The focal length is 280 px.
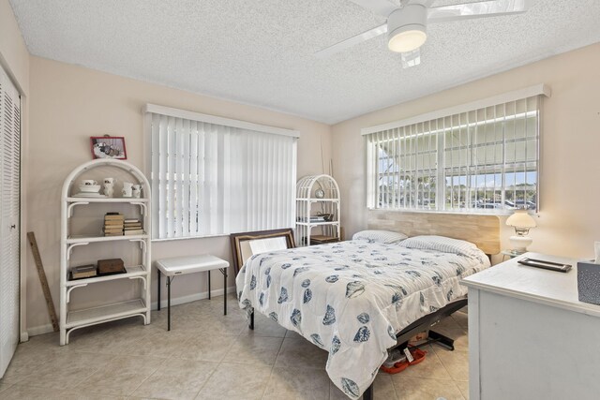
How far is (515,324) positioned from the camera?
1.35 m

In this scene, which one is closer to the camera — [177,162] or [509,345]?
[509,345]

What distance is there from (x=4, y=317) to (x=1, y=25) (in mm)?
2009

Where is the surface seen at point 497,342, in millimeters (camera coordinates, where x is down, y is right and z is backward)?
(719, 995, -1399)

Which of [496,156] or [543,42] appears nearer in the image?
[543,42]

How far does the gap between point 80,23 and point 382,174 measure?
3.80m

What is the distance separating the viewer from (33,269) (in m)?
2.64

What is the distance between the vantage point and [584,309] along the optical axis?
1136 mm

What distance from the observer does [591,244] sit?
247 centimetres

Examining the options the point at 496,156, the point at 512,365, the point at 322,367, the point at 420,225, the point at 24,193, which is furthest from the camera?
the point at 420,225

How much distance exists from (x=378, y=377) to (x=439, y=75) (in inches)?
121

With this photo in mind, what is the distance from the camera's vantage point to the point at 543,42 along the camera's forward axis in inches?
96.6

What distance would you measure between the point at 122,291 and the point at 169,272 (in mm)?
758

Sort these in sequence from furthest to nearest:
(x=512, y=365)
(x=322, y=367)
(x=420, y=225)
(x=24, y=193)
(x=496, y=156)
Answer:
(x=420, y=225) > (x=496, y=156) > (x=24, y=193) > (x=322, y=367) > (x=512, y=365)

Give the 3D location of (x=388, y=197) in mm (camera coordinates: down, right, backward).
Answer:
(-42, 1332, -4172)

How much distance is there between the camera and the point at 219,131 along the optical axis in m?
3.75

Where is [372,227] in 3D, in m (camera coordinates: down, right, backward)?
(0.42, 1.13, -4.30)

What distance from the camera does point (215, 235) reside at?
3707 millimetres

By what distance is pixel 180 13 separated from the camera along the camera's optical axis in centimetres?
208

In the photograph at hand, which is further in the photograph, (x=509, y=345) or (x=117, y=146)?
(x=117, y=146)

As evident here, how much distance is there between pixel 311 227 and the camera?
183 inches

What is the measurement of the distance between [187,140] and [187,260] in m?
1.48

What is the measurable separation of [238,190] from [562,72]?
3747 mm
